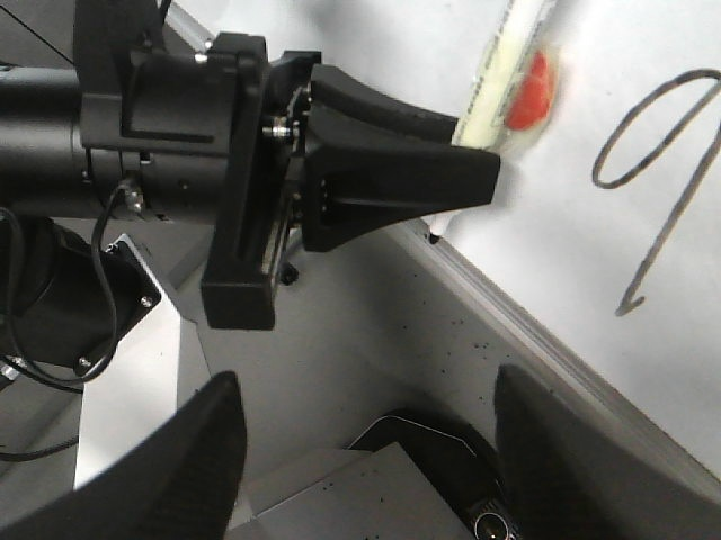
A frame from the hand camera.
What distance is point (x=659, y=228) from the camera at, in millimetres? I'd estimate 184 millimetres.
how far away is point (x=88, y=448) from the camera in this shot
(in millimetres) Estimated at 468 millimetres.
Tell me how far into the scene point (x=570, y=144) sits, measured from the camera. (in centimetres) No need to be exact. 20 centimetres or so.
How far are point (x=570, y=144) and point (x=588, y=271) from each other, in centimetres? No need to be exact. Approximately 5 centimetres.
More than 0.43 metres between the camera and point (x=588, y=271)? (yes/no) No
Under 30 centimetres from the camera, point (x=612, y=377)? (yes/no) Yes
